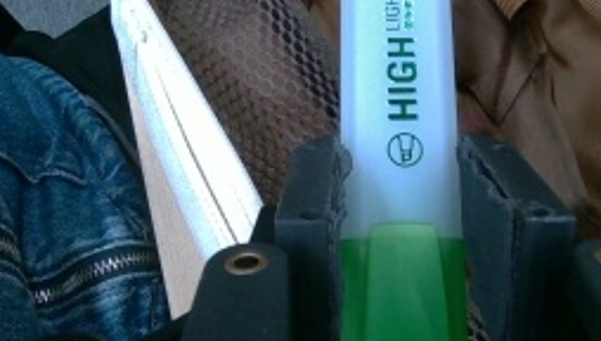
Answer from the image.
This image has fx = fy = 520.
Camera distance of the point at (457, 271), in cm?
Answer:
Roughly 8.5 centimetres from the viewpoint.
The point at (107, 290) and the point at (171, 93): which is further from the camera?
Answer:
The point at (107, 290), by depth.
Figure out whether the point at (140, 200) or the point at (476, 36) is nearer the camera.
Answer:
Looks like the point at (476, 36).
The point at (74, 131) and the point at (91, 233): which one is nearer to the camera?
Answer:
The point at (91, 233) is closest.
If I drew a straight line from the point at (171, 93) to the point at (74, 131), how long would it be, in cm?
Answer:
Close to 16.8 centimetres.
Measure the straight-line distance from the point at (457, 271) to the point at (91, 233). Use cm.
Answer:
It's about 19.7 centimetres.
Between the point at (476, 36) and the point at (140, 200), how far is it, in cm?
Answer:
~17.5 centimetres
